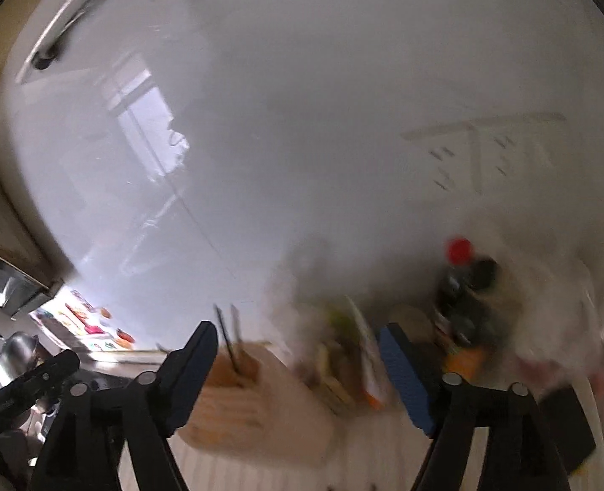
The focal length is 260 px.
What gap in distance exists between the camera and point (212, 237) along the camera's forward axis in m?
0.316

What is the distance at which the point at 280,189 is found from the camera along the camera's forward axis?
10.71 inches

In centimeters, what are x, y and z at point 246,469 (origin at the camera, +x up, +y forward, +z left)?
(-36.4, 30.0, 9.0)

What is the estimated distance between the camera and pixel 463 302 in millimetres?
233

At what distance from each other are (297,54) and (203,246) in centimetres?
25.4

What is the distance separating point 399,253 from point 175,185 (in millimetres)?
285

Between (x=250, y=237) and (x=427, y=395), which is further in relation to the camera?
(x=250, y=237)

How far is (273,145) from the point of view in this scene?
0.243 m

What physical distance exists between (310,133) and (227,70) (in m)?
0.103

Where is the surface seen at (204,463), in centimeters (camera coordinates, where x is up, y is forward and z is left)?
(-39.1, 31.9, 17.4)

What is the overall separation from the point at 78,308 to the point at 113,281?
25.7 cm

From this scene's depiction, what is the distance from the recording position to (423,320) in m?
0.322

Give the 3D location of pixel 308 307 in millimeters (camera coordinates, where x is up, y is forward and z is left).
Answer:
(-92, 378, -10)

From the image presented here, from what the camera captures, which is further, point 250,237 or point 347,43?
point 250,237

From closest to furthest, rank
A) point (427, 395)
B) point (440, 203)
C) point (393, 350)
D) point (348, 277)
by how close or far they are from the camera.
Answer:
1. point (427, 395)
2. point (393, 350)
3. point (440, 203)
4. point (348, 277)

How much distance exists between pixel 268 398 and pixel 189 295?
0.799 ft

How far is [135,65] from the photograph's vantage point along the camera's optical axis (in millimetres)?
180

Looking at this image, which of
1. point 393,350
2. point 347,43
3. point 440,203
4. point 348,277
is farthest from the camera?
point 348,277

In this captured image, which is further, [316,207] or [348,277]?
[348,277]

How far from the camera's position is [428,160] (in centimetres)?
23.7

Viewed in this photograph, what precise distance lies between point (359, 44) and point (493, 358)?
1.264ft

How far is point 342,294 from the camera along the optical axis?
1.190 ft

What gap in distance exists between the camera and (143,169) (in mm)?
258
